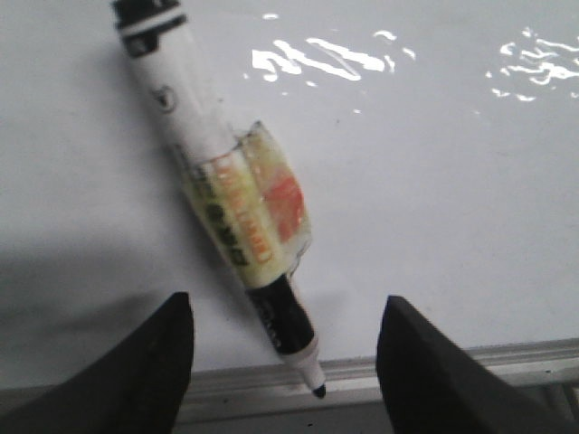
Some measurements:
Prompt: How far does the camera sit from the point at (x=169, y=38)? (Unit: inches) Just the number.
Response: 3.7

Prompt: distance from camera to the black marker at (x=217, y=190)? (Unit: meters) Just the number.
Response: 0.109

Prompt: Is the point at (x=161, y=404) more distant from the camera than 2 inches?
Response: Yes.

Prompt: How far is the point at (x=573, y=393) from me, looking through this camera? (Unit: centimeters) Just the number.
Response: 19.4

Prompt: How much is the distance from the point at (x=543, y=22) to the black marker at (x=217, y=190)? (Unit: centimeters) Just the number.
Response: 11.3

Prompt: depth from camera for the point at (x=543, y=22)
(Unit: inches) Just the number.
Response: 5.5

